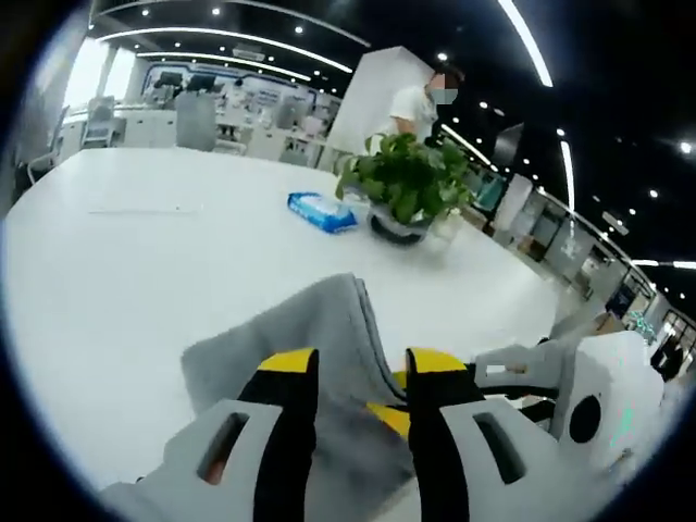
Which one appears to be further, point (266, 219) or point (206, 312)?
point (266, 219)

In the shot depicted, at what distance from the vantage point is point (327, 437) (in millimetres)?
155

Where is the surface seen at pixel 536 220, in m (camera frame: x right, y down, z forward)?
(4.439, -0.836, 4.397)

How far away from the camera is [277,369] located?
0.275 feet

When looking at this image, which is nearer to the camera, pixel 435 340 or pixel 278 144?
pixel 435 340

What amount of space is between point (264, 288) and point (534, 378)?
1.045 feet

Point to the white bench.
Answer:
(131,261)

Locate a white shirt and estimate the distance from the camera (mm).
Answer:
(413, 107), 1316 mm

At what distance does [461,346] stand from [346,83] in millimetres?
5518

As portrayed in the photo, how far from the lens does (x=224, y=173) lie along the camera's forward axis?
625 millimetres

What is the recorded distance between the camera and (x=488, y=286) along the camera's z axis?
25.17 inches

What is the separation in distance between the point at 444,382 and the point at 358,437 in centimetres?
14.9

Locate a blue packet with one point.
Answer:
(322, 211)

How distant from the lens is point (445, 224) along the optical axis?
0.610 m

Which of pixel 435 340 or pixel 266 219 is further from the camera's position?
pixel 266 219

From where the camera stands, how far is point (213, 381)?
14.9cm

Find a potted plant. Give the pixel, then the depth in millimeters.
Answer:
[408,194], 513 millimeters

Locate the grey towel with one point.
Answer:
(285, 346)

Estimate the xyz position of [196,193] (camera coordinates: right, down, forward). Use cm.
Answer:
(-39.7, -15.0, 45.3)

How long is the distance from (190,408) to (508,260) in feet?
4.669

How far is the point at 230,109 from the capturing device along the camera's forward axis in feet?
7.291

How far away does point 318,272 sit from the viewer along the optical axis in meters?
0.388
